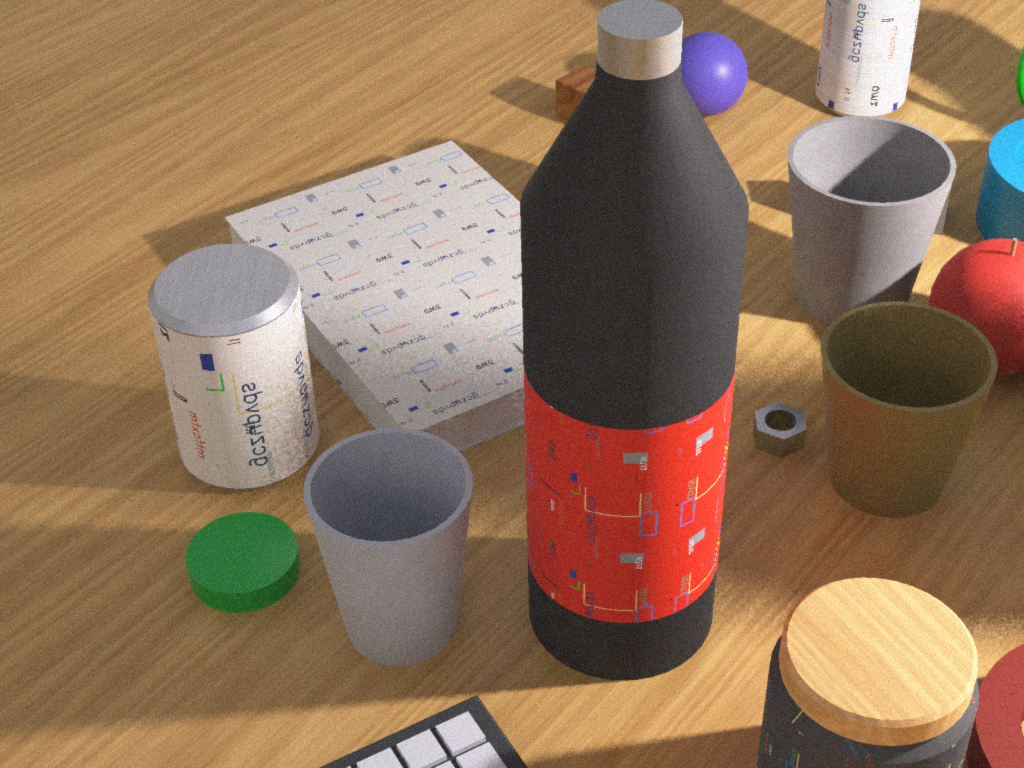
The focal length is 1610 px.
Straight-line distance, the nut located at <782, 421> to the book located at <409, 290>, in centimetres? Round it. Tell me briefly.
roughly 22 cm
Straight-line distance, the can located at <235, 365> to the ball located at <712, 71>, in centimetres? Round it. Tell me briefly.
roughly 44 cm
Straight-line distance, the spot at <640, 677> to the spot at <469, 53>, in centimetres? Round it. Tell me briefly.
roughly 59 cm
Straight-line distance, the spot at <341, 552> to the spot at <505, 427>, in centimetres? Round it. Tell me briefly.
roughly 20 cm
